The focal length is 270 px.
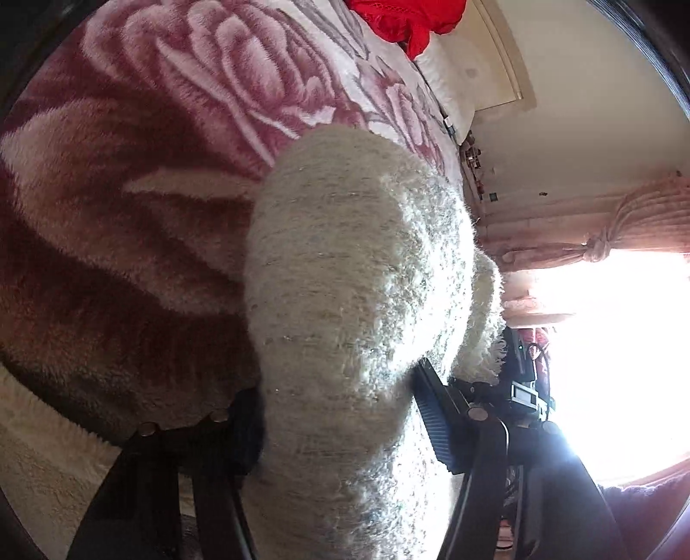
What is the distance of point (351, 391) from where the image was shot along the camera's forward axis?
8.9 cm

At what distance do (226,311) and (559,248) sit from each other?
1698mm

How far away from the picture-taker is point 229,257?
138 millimetres

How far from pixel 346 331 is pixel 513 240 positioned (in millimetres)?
1707

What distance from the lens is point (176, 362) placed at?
10.5 centimetres

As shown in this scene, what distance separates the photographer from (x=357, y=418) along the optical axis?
3.59 inches

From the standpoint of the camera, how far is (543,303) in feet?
3.790

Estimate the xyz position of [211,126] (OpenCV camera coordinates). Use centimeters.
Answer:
(-8.6, -10.6, 12.7)

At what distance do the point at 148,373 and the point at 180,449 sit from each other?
51mm

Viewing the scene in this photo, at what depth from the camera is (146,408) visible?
0.087 m

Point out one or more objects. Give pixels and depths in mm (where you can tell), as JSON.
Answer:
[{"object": "bright window", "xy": [625, 366]}, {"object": "rose-patterned blanket", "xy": [151, 194], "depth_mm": 98}, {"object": "red garment", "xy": [410, 17]}, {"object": "fuzzy cream-white garment", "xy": [354, 301], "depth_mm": 92}, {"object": "tied pink curtain", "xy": [604, 241]}]

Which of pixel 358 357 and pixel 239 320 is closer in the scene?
pixel 358 357

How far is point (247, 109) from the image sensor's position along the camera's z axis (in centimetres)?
15.2

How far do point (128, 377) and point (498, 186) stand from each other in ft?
6.813

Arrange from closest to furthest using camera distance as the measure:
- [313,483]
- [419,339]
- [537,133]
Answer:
[313,483]
[419,339]
[537,133]

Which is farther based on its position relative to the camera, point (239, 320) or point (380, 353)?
point (239, 320)

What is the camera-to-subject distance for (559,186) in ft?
4.729

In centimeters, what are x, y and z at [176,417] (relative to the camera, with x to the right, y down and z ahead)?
(-8.4, 6.2, 9.9)
